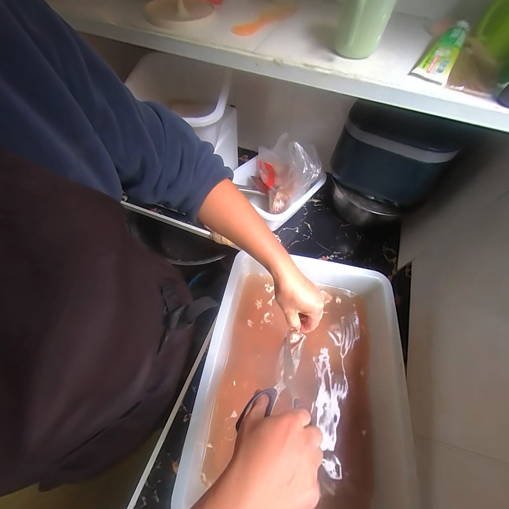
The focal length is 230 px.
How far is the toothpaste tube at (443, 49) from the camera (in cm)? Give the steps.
Edges: (459, 20), (432, 82)
True size ≈ 10.3 cm
Size in pixels = √((459 − 432)² + (82 − 20)²) = 68 px
Distance = focal length × true size ÷ size in pixels = 230 × 10.3 ÷ 68 = 34.8 cm
